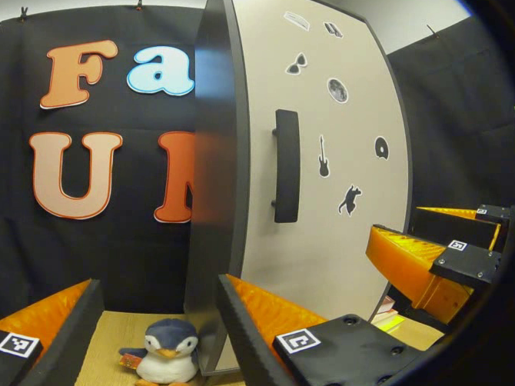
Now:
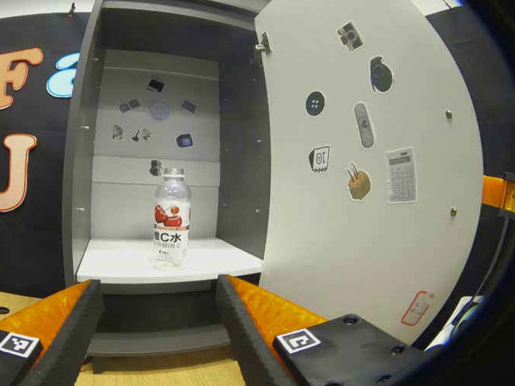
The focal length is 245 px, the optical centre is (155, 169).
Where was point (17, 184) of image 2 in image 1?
[99, 189]
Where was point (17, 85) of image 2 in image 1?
[92, 79]
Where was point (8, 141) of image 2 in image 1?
[87, 140]
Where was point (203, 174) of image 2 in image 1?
hidden
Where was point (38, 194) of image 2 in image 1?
[123, 200]
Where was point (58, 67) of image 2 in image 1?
[138, 60]
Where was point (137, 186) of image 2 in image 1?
hidden
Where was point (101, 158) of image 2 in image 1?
hidden
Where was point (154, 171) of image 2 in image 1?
hidden
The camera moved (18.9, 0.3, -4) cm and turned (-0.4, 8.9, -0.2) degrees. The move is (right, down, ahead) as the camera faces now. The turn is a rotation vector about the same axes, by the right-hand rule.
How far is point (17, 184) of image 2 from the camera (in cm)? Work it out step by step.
Match in image 1: (99, 189)
Lens distortion: too large to triangulate
Estimated depth: about 75.2 cm
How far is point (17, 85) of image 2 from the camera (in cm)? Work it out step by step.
Match in image 1: (92, 79)
Lens distortion: too large to triangulate
Estimated depth: about 78.9 cm
